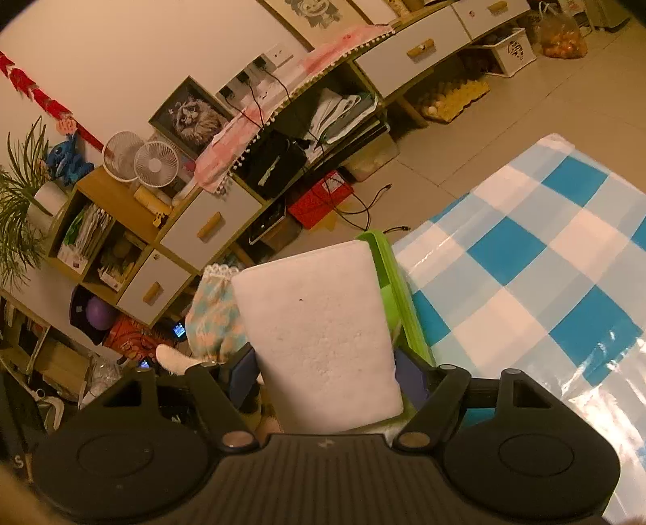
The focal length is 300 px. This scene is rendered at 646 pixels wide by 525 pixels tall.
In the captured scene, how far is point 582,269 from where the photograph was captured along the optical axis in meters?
0.162

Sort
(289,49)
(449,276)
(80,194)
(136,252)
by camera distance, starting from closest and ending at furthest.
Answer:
1. (449,276)
2. (80,194)
3. (289,49)
4. (136,252)

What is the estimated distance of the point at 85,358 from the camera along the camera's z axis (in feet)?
4.801

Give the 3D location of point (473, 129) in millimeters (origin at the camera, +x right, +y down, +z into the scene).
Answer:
(486, -493, 810)

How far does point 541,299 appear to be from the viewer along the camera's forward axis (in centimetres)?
17.8

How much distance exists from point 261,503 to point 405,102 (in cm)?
114.7

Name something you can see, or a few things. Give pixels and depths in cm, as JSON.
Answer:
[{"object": "white foam block", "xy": [319, 335], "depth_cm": 12.8}, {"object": "blue-and-white checked tablecloth", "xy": [537, 263], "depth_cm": 19.4}]

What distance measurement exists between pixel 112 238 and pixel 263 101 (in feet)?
2.732

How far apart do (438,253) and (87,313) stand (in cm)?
144.9

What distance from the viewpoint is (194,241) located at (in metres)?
1.004

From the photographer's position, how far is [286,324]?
0.416ft

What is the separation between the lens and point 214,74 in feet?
2.928

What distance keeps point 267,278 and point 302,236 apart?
996 mm

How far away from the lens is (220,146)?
889mm

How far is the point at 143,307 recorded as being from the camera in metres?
1.099

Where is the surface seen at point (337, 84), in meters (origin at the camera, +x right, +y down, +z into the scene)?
(0.043, -0.684, 0.892)

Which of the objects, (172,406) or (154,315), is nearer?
(172,406)

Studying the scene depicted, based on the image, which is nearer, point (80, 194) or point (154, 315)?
point (80, 194)
